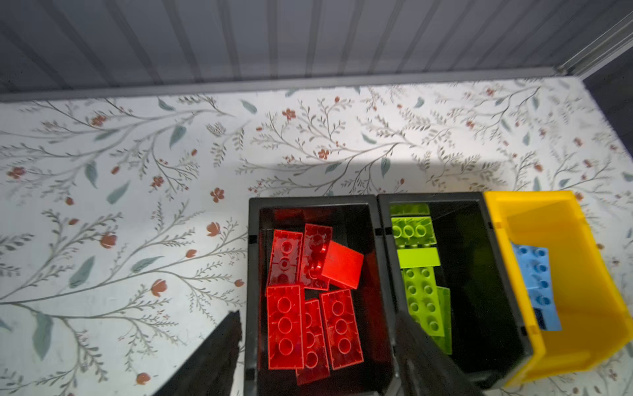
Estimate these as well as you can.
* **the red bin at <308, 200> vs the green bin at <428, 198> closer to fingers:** The red bin
